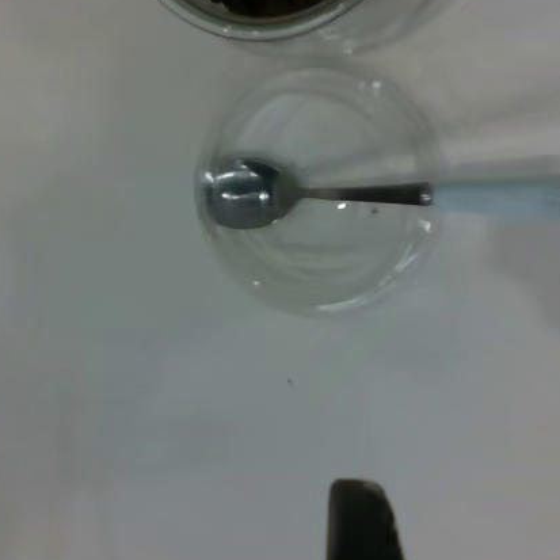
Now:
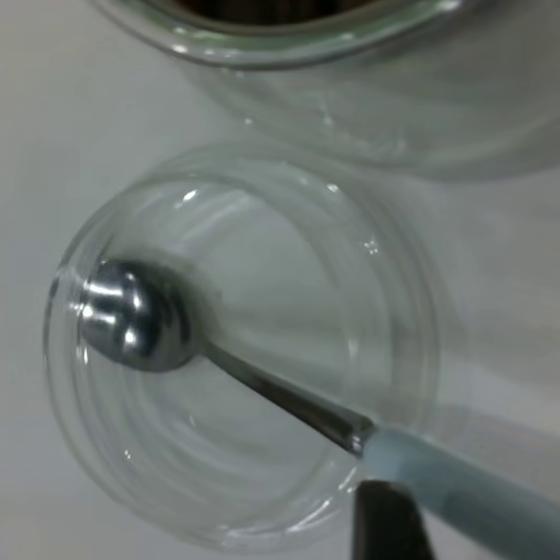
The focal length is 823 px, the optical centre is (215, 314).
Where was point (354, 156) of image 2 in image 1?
[345, 46]
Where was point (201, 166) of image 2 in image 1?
[251, 90]
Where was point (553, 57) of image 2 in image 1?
out of view
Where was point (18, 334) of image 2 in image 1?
[172, 244]
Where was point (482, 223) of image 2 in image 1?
[434, 55]
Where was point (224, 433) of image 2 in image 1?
[329, 242]
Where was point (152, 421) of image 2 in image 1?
[282, 256]
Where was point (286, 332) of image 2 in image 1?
[344, 167]
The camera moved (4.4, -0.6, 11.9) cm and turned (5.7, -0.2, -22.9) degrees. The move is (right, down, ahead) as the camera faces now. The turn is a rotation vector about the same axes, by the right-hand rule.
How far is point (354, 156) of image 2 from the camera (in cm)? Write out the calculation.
Same point in image 1: (345, 46)
Lens distortion: small
With the camera's turn undone = (345, 46) rotated by (-5.7, 0.2, 22.9) degrees = (421, 202)
Parallax in x = 421 − 354 = 67 px
Pixels from centre = 421 − 215 = 206 px
Depth = (focal length × move right − pixels from centre × move ahead) ÷ parallax = (823 × 4.4 − 206 × 11.9) ÷ 67 = (3621.2 − 2451.4) ÷ 67 = 1169.8 ÷ 67 = 17.5 cm
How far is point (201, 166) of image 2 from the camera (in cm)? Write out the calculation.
Same point in image 1: (251, 90)
Lens distortion: small
With the camera's turn undone = (251, 90) rotated by (-5.7, 0.2, 22.9) degrees = (320, 205)
Parallax in x = 320 − 201 = 119 px
Pixels from centre = 320 − 215 = 105 px
Depth = (focal length × move right − pixels from centre × move ahead) ÷ parallax = (823 × 4.4 − 105 × 11.9) ÷ 119 = (3621.2 − 1249.5) ÷ 119 = 2371.7 ÷ 119 = 19.9 cm
